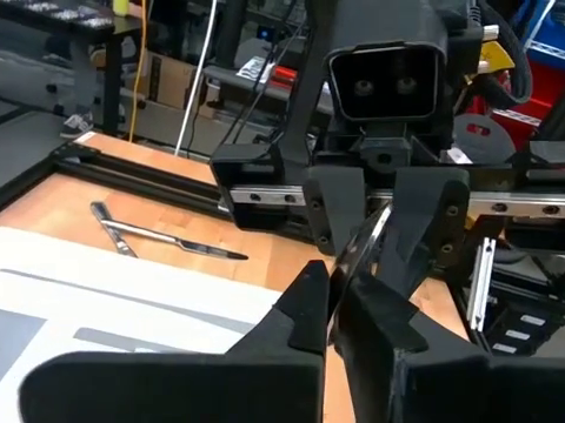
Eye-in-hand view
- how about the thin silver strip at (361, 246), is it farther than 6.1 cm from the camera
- Yes
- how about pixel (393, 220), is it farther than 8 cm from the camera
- Yes
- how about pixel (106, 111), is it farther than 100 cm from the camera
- Yes
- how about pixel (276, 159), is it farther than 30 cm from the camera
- No
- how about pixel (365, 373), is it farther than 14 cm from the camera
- No
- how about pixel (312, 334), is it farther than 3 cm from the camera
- Yes
